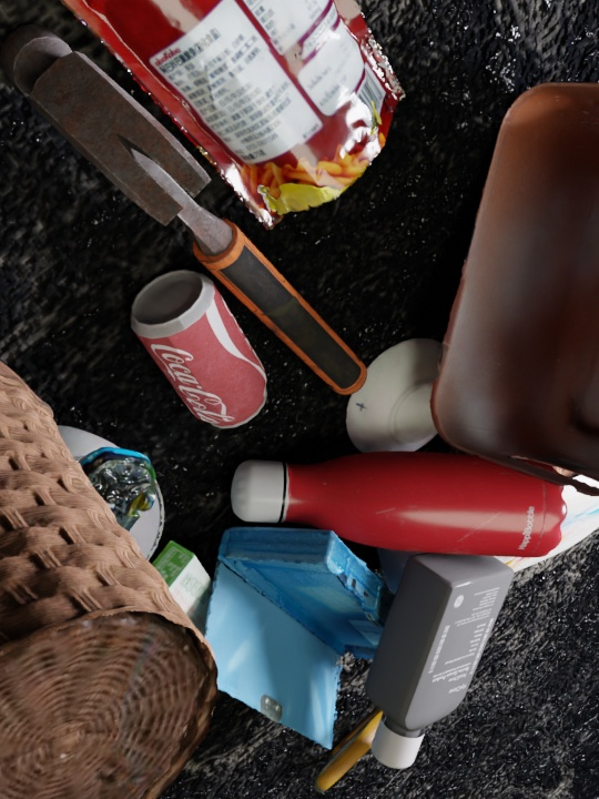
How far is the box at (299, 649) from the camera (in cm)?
76.3
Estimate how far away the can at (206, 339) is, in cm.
62.0
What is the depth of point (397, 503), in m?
0.699
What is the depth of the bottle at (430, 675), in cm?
77.6
